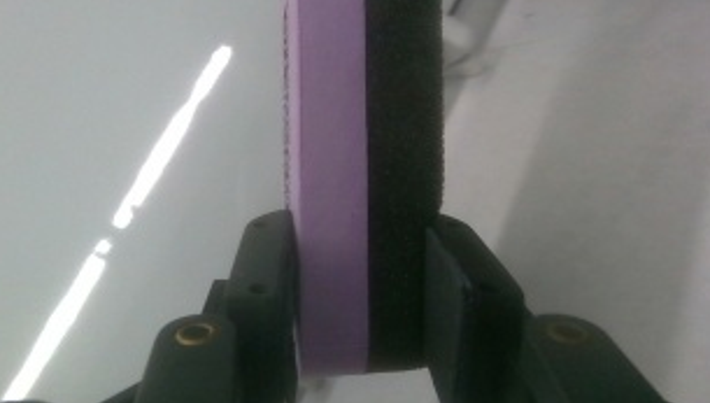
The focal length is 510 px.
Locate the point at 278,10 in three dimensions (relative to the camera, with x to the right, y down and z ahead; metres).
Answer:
(-0.034, -0.084, 0.224)

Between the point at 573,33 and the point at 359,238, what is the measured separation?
0.667 feet

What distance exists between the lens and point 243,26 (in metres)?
0.218

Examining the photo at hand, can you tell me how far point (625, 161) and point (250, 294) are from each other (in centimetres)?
17.0

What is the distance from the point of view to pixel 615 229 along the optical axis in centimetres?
18.1

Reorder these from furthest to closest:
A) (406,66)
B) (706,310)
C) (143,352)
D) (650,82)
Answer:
(650,82)
(143,352)
(706,310)
(406,66)

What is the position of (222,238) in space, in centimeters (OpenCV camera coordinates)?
(-5.2, 1.5, 19.4)

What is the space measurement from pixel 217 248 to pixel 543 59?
0.556 feet

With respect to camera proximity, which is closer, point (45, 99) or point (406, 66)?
point (406, 66)

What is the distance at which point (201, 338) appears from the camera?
0.213 ft

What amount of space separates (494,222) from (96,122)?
162mm

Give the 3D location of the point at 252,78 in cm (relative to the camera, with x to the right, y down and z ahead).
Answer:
(-4.4, -5.2, 21.3)

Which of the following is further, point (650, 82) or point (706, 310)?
point (650, 82)

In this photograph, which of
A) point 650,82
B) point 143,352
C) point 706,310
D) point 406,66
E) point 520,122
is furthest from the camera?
point 520,122

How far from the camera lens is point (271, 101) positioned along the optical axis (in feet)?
0.697

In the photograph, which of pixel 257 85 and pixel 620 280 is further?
pixel 257 85

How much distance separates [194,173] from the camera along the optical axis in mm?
197

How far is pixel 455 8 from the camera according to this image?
0.253 metres

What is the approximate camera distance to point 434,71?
87 millimetres

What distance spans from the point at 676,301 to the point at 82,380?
196 mm

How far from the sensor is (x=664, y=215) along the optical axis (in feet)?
0.578

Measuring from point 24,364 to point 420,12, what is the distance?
175 millimetres

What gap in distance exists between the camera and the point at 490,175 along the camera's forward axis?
22.0cm
